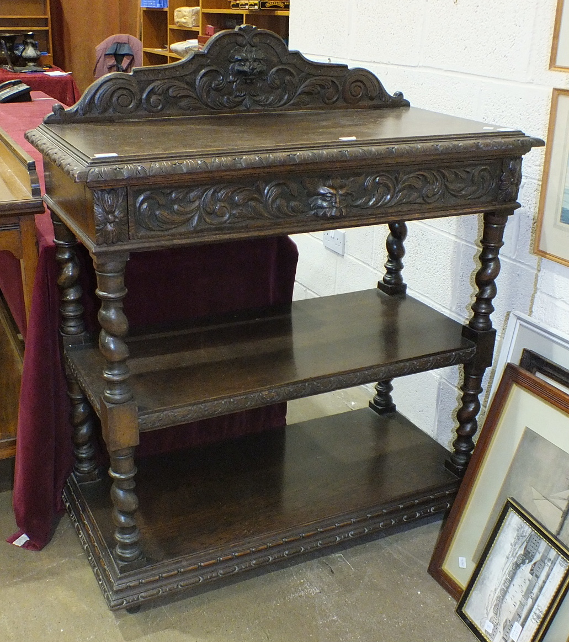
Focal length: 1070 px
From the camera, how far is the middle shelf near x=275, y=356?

258.7 cm

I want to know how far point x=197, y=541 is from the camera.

258.8 cm

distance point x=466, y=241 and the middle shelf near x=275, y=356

68.5 cm

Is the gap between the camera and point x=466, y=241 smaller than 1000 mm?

no

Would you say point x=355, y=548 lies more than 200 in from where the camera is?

no

